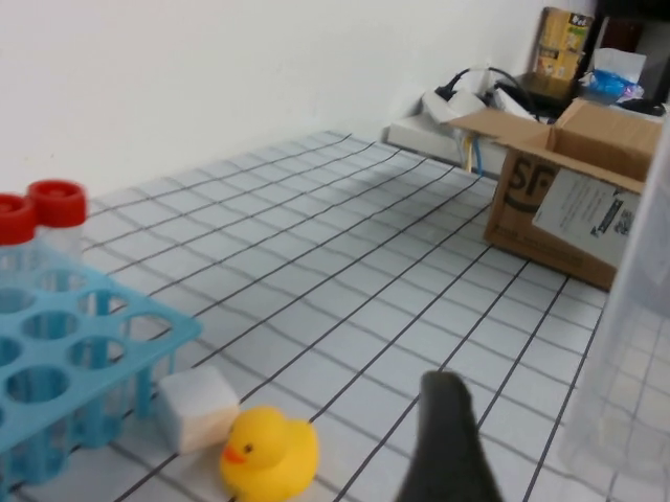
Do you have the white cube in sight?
Yes.
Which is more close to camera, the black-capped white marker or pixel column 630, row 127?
I can't spot any black-capped white marker.
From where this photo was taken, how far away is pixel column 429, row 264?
~0.586m.
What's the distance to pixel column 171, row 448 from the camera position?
~0.324m.
